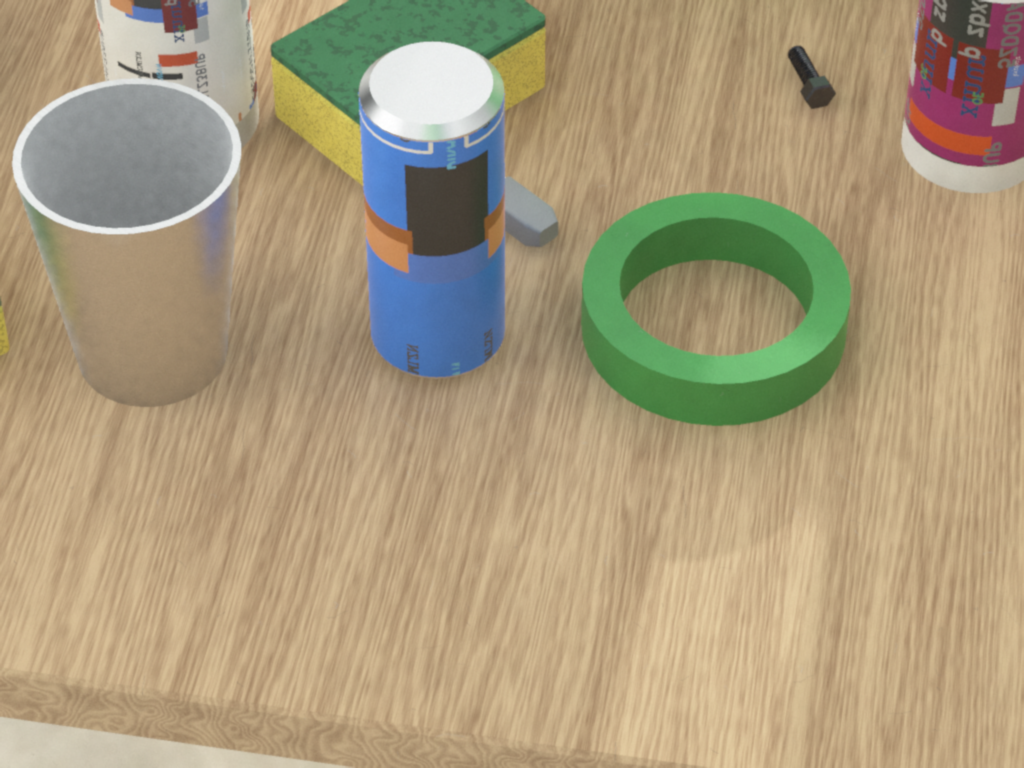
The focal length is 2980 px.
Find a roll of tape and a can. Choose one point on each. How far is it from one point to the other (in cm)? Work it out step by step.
Roll of tape: at (712, 377), depth ≈ 113.3 cm
Can: at (434, 207), depth ≈ 109.2 cm
Offset across the image ≈ 12.2 cm
Depth offset = 113.3 − 109.2 = 4.1 cm
Total distance = √(offset across the image² + depth offset²) = √(12.2² + 4.1²) = 12.9 cm
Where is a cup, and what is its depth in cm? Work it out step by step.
Position in the image: (142, 277)
Edge pixels: (101, 82), (205, 387)
Size in pixels = √((205 − 101)² + (387 − 82)²) = 322 px
Actual size ≈ 12.6 cm
Depth = focal length × actual size / size in pixels = 2980 × 12.6 / 322 = 116.6 cm
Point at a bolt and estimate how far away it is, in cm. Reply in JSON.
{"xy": [810, 79], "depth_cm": 126.5}
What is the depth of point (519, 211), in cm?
120.9
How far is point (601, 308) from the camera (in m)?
1.158
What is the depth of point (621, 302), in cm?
116.0
